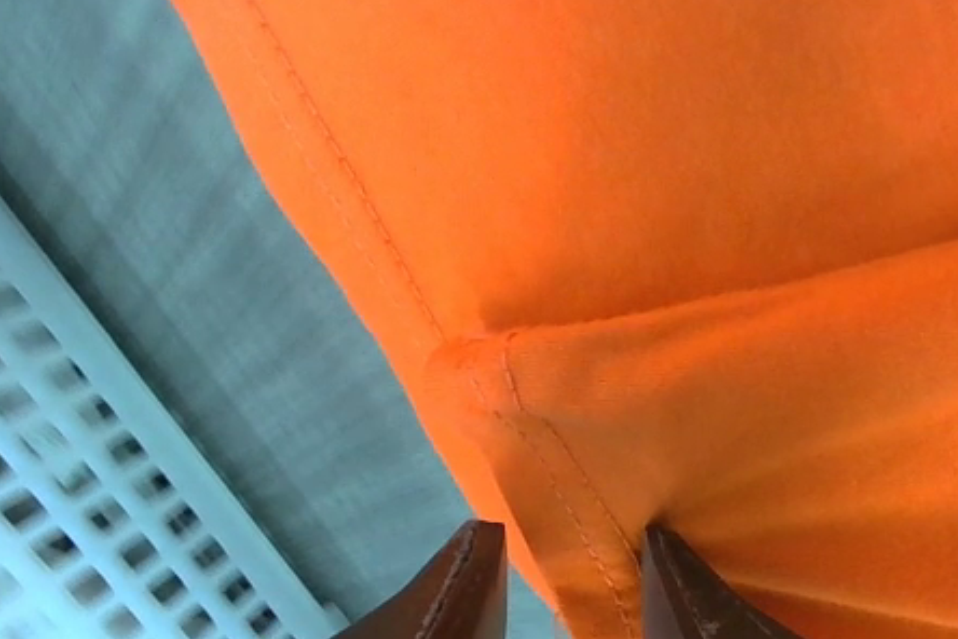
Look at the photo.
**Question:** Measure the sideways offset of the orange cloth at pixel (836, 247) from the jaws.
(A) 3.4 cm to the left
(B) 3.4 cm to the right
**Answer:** (B)

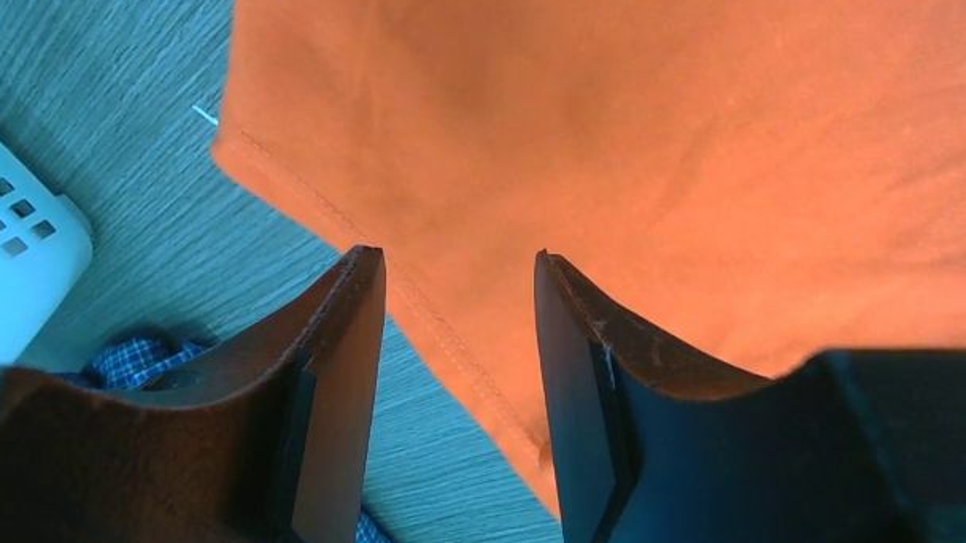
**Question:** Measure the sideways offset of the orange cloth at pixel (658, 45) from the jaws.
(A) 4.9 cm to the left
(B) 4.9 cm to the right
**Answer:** (B)

